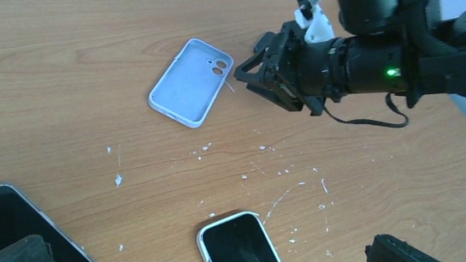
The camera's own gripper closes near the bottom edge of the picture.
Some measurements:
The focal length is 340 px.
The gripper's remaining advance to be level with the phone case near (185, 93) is 35.8 cm.
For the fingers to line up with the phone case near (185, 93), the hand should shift 3.1 cm to the left.
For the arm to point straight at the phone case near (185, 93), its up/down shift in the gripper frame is 6.8 cm down.
